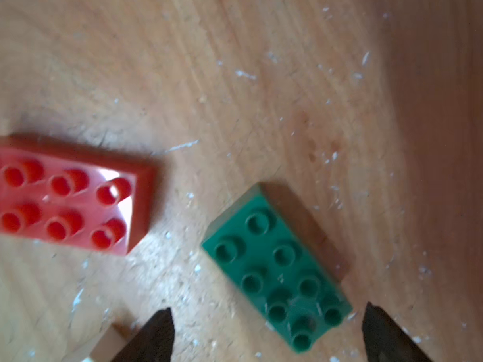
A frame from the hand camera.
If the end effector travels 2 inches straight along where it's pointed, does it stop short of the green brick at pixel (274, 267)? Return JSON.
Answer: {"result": false}
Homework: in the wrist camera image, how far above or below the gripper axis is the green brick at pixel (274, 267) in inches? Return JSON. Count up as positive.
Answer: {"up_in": 0.3}
